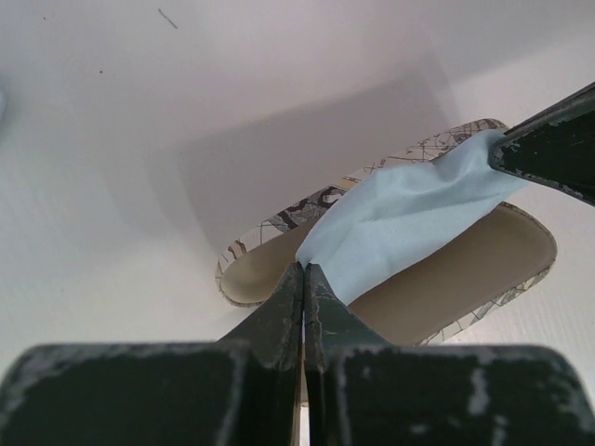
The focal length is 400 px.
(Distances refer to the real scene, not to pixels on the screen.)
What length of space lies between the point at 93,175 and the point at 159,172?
33 mm

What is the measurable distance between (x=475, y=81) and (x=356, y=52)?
7.5 centimetres

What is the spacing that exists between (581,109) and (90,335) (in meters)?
0.240

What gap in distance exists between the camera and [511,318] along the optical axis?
0.244 meters

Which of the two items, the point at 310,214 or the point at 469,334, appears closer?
the point at 310,214

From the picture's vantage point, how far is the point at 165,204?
0.701ft

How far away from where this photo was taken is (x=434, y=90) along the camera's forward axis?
232 mm

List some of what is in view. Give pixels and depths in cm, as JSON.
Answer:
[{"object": "white worktop", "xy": [145, 75], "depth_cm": 21.0}, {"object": "thin light-blue cloth", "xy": [397, 209], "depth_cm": 16.8}, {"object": "open oval patterned case", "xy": [469, 265], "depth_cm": 20.1}]

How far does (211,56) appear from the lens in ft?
0.704

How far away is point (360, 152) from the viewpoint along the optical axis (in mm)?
227

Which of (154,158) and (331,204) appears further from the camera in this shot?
(154,158)

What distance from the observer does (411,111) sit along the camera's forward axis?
9.08 inches

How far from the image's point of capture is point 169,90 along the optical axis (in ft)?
0.696

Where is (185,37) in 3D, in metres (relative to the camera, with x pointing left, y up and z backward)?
(0.059, 0.097, -0.212)

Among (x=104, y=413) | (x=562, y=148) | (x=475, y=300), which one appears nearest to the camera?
(x=104, y=413)

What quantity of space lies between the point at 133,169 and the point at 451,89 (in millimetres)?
185

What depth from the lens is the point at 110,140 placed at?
0.209 m

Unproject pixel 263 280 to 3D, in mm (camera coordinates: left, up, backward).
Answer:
(15, -26, -180)
